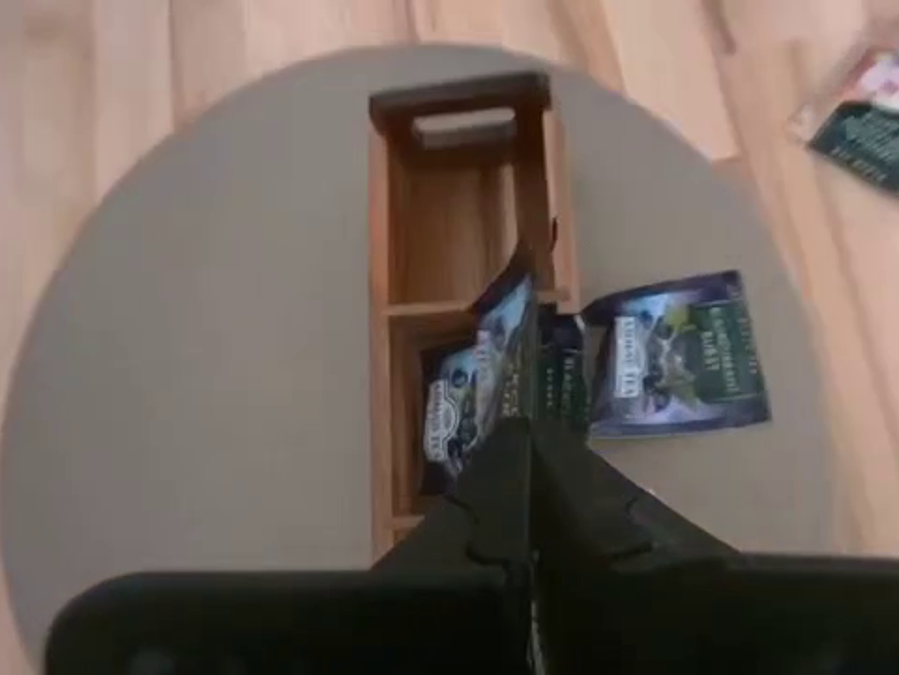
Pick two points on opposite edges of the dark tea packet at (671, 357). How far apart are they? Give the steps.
Real size ≈ 6.4 cm
Edge pixels: (663, 283), (681, 432)
Apparent size = √((681 - 663)² + (432 - 283)²) = 150 px
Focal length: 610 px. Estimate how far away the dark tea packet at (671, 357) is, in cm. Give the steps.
Distance = focal length × real size / apparent size = 610 × 6.4 / 150 = 26.0 cm
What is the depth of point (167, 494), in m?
0.278
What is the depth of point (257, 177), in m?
0.307
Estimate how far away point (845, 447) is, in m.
0.241
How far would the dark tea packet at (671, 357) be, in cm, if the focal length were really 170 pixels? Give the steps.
Distance = focal length × real size / apparent size = 170 × 6.4 / 150 = 7.3 cm
